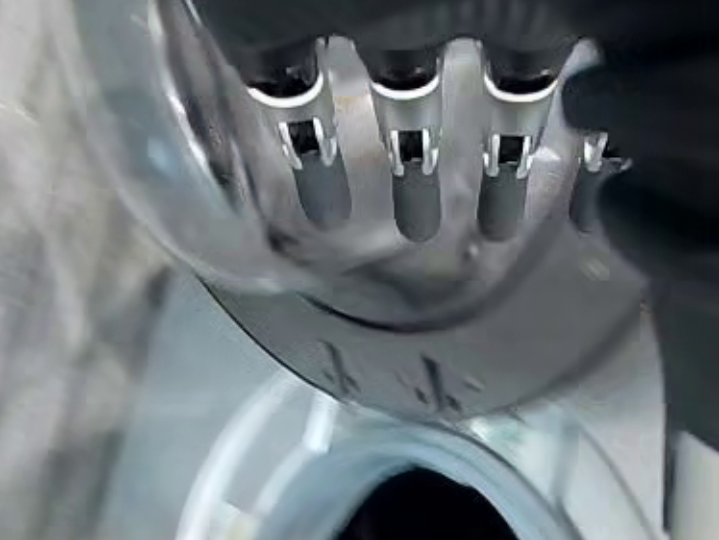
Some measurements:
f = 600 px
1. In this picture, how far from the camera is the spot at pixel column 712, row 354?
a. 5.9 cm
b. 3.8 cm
a
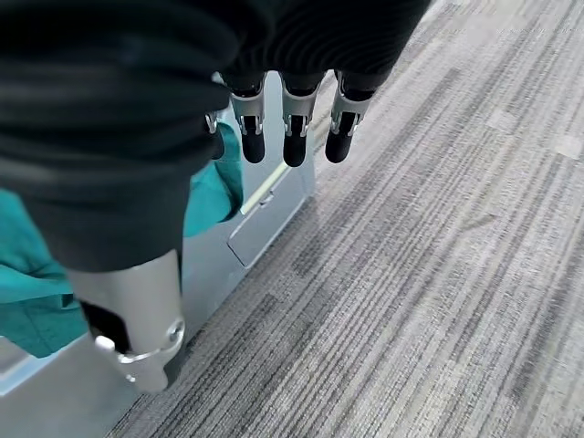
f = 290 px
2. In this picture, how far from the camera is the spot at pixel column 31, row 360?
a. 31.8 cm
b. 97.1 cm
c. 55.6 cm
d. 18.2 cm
d
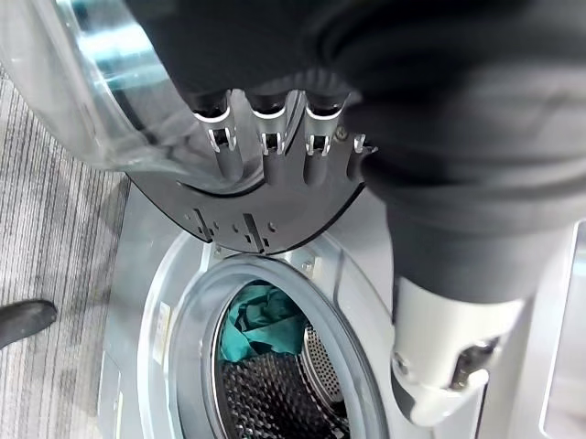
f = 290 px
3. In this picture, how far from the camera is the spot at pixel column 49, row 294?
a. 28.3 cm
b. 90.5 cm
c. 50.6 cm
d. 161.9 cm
c
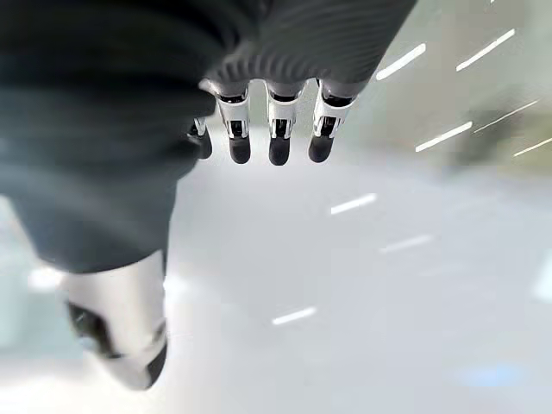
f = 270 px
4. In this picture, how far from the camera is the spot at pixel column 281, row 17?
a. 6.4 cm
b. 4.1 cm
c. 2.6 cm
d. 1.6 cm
a
